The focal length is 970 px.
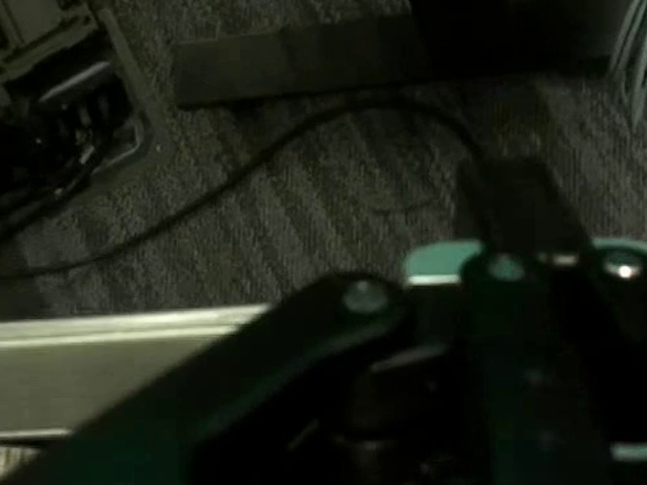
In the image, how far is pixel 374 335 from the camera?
0.356ft

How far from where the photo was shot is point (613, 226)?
934 millimetres

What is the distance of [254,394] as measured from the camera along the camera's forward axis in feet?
0.324

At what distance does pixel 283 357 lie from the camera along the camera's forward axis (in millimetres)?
104

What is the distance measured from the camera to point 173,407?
0.317 ft
